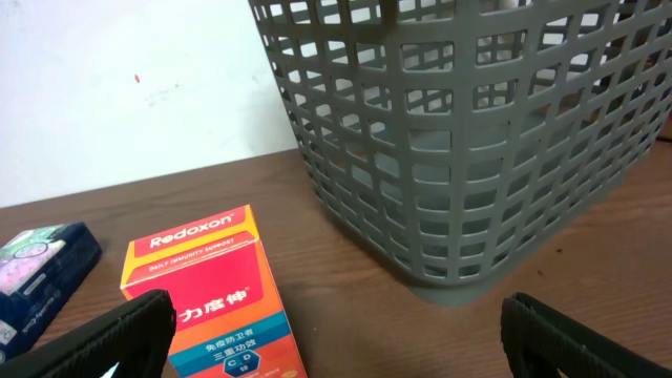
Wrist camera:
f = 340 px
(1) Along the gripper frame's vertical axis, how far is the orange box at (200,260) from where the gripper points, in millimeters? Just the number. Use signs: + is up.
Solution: -33
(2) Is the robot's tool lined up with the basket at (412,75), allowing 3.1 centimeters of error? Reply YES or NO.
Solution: NO
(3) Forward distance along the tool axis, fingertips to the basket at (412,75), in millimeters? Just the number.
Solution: 102
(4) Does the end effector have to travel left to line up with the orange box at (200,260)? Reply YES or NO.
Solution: YES
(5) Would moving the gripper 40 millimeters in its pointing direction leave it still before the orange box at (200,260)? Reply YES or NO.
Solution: YES
